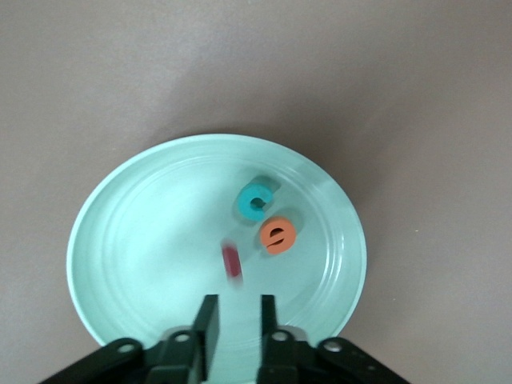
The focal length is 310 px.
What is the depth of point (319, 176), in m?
0.190
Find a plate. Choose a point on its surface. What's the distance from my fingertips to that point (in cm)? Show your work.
Where the fingertips would meet: pixel (239, 312), depth ~ 16.4 cm
Plate: pixel (152, 227), depth ~ 20.7 cm
Ahead = object depth - fingertip depth = 20.7 - 16.4 = 4.3 cm
Right of the fingertips ~ -6.1 cm
Down from the fingertips ~ -4.1 cm
Straight-line distance = sqrt(ahead**2 + right**2 + down**2) = sqrt(4.3**2 + (-6.1)**2 + (-4.1)**2) = 8.5 cm
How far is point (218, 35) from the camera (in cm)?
18.3
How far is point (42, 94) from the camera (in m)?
0.183
